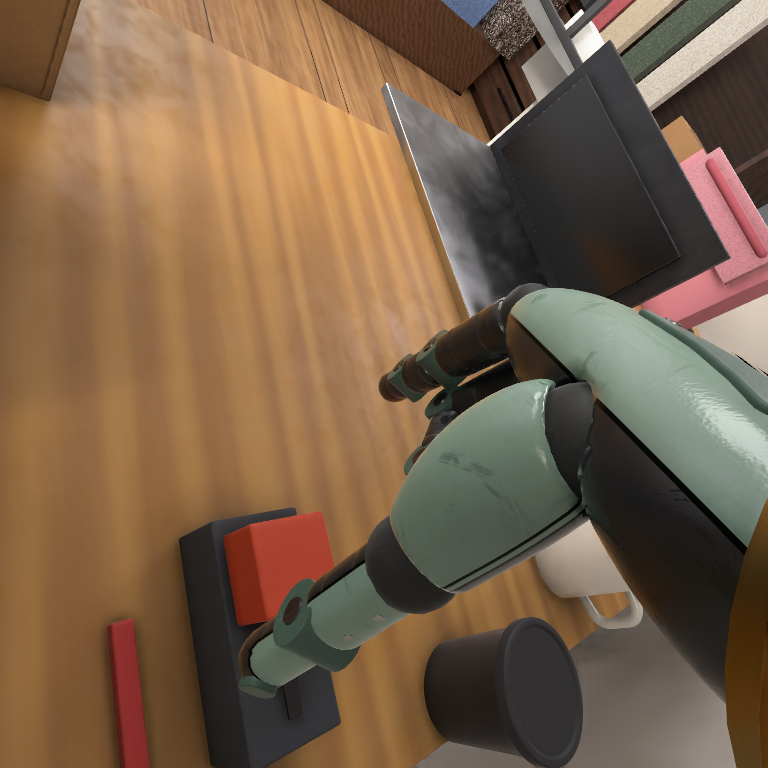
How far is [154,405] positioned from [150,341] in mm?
50

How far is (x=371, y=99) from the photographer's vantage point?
2513 millimetres

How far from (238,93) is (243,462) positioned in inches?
16.55

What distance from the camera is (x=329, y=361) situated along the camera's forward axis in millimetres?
487

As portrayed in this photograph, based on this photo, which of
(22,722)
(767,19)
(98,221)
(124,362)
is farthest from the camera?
(767,19)

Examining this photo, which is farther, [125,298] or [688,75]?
[688,75]

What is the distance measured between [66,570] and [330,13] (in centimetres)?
305.2

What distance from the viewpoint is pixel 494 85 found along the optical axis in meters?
3.33

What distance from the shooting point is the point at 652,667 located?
1351 mm

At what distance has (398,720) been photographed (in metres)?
0.38

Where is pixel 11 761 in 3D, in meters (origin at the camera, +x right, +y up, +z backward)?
(-0.175, -0.178, -0.240)

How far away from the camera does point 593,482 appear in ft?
0.22

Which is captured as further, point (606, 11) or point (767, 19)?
point (606, 11)

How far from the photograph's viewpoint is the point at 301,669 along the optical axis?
0.354 ft

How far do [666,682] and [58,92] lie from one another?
157.1cm

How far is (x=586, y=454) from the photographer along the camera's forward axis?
2.78 inches

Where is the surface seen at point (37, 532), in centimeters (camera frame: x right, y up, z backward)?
(-19.2, -8.2, -28.2)

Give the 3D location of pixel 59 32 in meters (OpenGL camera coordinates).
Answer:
(-0.225, 0.243, -0.354)

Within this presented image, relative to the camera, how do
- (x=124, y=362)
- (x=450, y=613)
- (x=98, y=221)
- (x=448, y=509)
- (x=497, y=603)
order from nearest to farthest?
(x=448, y=509) → (x=124, y=362) → (x=98, y=221) → (x=450, y=613) → (x=497, y=603)

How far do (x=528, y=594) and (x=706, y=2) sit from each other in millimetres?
3186

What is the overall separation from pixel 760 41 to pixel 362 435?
3725mm

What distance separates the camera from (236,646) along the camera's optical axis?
0.917 ft
